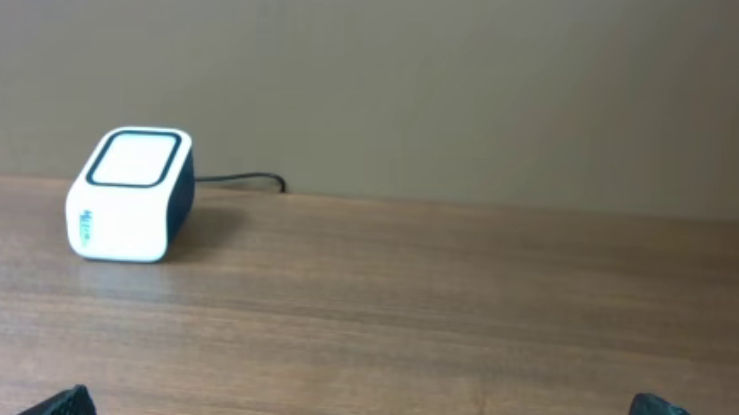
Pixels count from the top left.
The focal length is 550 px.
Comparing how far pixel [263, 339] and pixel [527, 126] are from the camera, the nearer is pixel [263, 339].
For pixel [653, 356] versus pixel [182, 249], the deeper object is pixel [182, 249].
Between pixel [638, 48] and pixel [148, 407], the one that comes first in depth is pixel [148, 407].
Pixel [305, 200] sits 62 centimetres from the camera.
